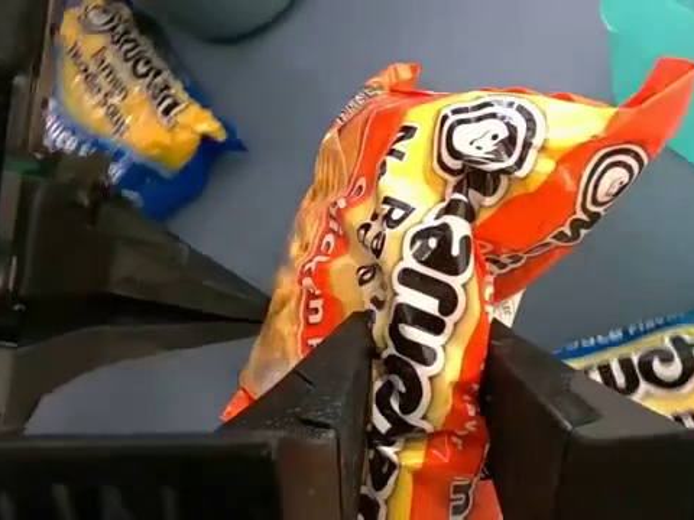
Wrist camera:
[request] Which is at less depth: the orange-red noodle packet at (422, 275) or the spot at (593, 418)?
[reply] spot at (593, 418)
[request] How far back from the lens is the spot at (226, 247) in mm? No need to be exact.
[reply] 204
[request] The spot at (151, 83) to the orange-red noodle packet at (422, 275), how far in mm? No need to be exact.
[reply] 163
